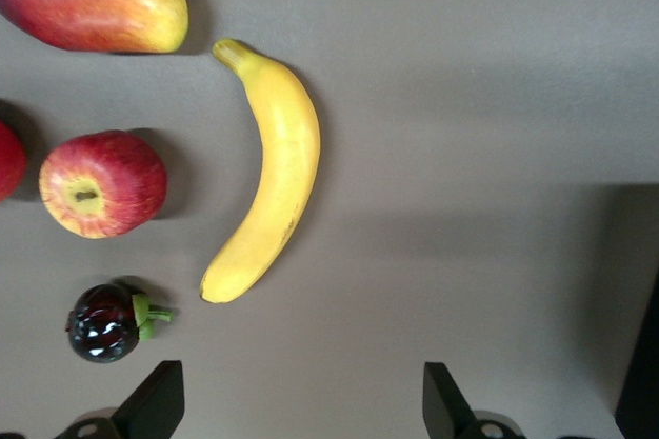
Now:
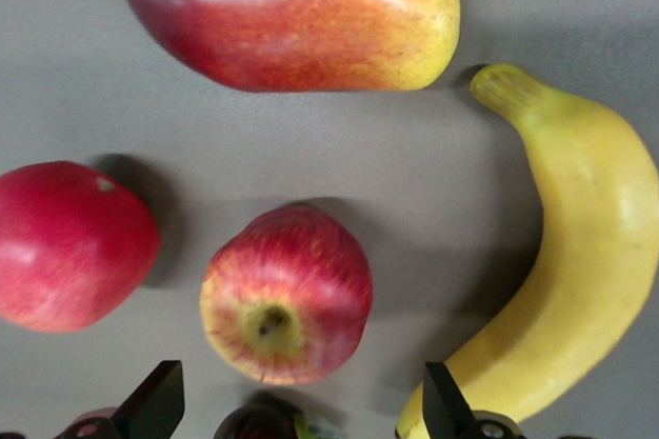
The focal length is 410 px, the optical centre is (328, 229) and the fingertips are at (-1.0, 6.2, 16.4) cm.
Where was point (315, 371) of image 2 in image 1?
[114, 225]
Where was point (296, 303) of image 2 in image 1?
[95, 178]
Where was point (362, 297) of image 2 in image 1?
[140, 176]
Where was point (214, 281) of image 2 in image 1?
[46, 167]
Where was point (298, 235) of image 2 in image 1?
[99, 137]
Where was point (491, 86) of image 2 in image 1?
[219, 52]
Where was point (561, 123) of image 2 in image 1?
[254, 73]
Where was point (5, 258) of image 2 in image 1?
out of view
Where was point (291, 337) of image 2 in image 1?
[98, 203]
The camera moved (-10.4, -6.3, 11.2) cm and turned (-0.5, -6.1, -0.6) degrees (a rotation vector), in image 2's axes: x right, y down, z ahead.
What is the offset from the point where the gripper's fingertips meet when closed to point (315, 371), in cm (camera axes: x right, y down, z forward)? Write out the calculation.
Same point in image 1: (114, 225)
Lens distortion: small
With the camera's turn undone = (114, 225) rotated by (0.5, 6.1, 0.6) degrees = (167, 220)
Parallax in y = 220 - 371 = -151 px
Pixels from centre = 220 - 229 = -9 px
Depth = (focal length * move down - pixels from centre * move ahead) / parallax = (410 * (-6.3) - (-9) * 11.2) / (-151) = (-2583 - (-100.8)) / (-151) = -2482.2 / (-151) = 16.4 cm
Right of the camera = (x - centre x) * depth / focal length = (315 - 328) * 16.4 / 410 = -0.5 cm
Down from the camera = (y - centre y) * depth / focal length = (371 - 229) * 16.4 / 410 = 5.7 cm
Offset = (right, down, depth) - fingertips = (-0.5, 5.7, 16.4) - (-1.0, 6.2, 16.4) = (0.5, -0.5, 0.0) cm
Is that point where the fingertips would close? yes
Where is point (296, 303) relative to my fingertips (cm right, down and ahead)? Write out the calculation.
Same point in image 1: (95, 178)
Lens distortion: small
With the camera's turn undone = (95, 178) rotated by (0.5, 6.1, 0.6) degrees = (150, 175)
Parallax in x = 150 - 296 = -146 px
Pixels from centre = 150 - 328 = -178 px
Depth = (focal length * move right - pixels from centre * move ahead) / parallax = (410 * (-10.4) - (-178) * 11.2) / (-146) = (-4264 - (-1993.6)) / (-146) = -2270.4 / (-146) = 15.6 cm
Right of the camera = (x - centre x) * depth / focal length = (296 - 328) * 15.6 / 410 = -1.2 cm
Down from the camera = (y - centre y) * depth / focal length = (303 - 229) * 15.6 / 410 = 2.8 cm
Offset = (right, down, depth) - fingertips = (-1.2, 2.8, 15.6) - (-1.0, 6.2, 16.4) = (-0.2, -3.4, -0.8) cm
Is that point where the fingertips would close? no
